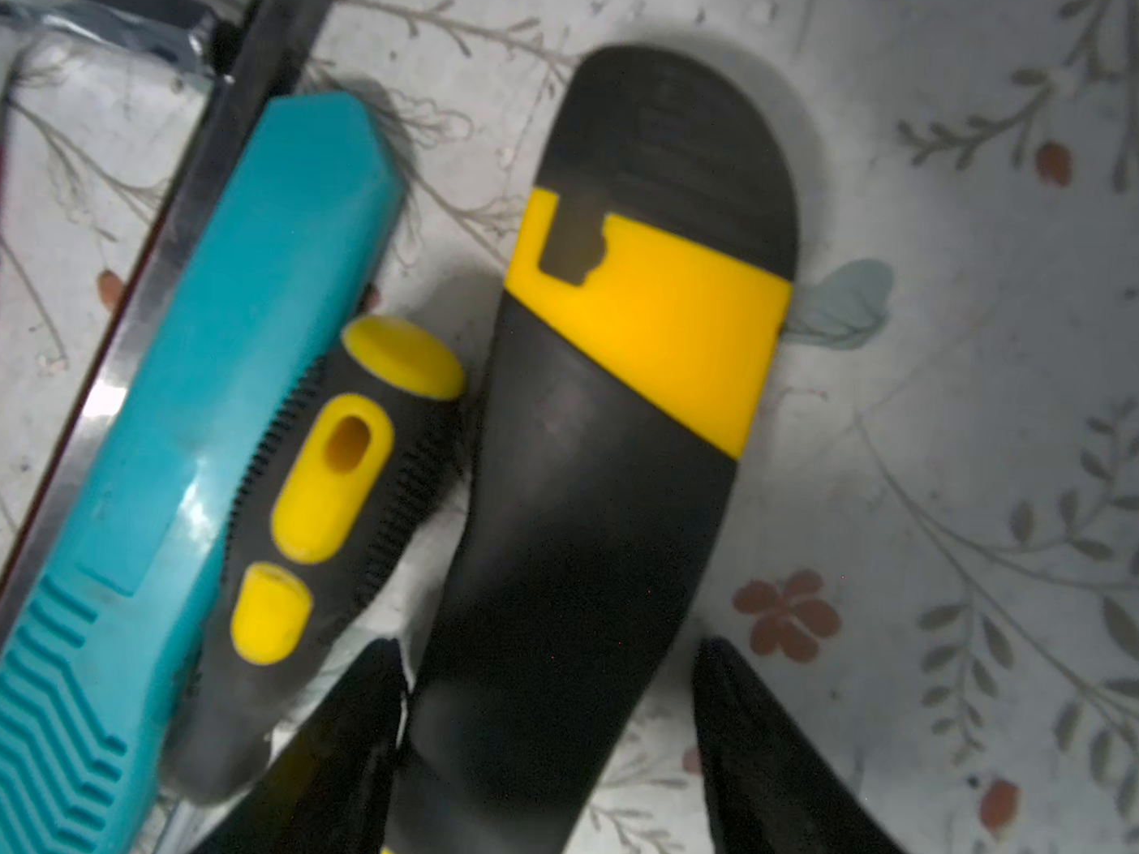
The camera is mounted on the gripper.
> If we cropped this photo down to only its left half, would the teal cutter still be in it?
Yes
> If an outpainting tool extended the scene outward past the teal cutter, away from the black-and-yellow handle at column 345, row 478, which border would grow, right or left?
Left
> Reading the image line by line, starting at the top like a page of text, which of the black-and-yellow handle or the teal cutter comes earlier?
The black-and-yellow handle
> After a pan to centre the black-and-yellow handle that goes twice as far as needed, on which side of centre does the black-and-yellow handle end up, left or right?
Right
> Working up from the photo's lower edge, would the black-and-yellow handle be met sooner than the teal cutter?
No
